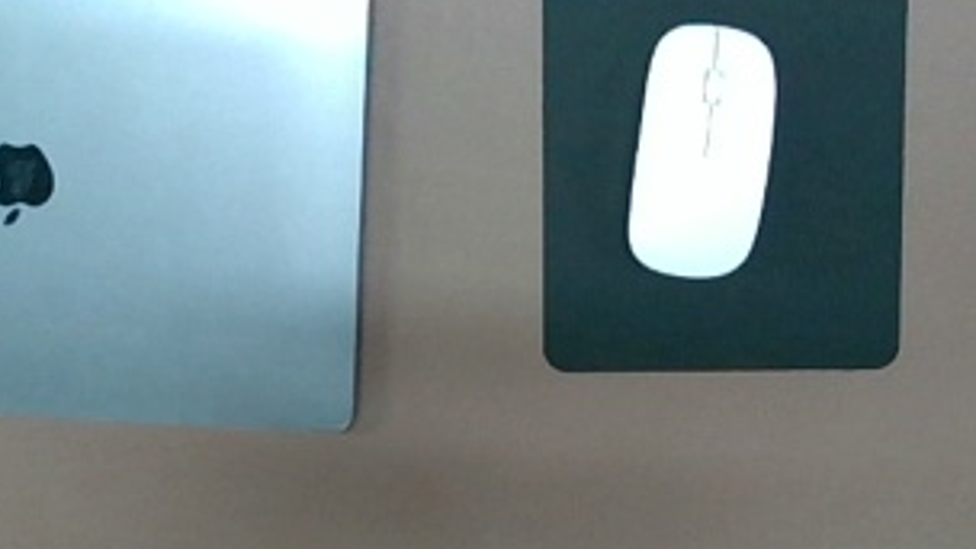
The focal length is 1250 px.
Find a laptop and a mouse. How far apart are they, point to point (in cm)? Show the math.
Laptop: at (4, 178), depth ≈ 56.1 cm
Mouse: at (711, 88), depth ≈ 56.0 cm
Gap across the image ≈ 32.1 cm
Depth gap = 56.1 - 56.0 = 0.1 cm
Distance = √(gap across the image² + depth gap²) = √(32.1² + 0.1²) = 32.1 cm
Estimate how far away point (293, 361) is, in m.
0.568
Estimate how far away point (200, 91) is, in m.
0.556
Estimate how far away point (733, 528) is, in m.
0.581
